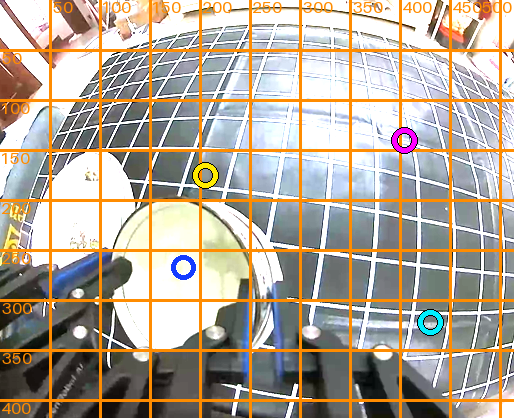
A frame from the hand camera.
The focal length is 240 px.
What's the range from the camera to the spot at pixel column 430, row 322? 16.2cm
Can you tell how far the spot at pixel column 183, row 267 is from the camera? 13.8cm
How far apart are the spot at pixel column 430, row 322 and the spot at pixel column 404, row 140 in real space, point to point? 20.1cm
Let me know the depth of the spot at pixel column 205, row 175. 24.2cm
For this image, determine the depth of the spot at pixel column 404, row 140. 22.9cm
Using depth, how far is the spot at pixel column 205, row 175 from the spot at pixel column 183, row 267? 12.6cm
